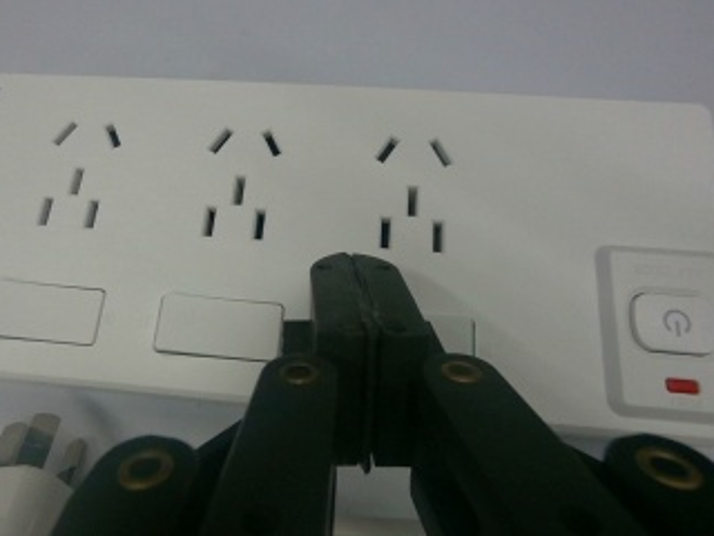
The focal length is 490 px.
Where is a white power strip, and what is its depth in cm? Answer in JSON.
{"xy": [126, 208], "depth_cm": 12.5}
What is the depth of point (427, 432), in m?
0.06
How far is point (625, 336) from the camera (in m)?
0.11
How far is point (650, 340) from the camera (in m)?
0.11
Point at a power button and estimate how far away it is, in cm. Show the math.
Location: (677, 324)
Edge pixels: (674, 351), (679, 295)
Apparent size = √((679 - 674)² + (351 - 295)²) = 56 px
Physical size ≈ 1.3 cm
Distance from the camera = focal length · physical size / apparent size = 490 · 1.3 / 56 = 11.4 cm
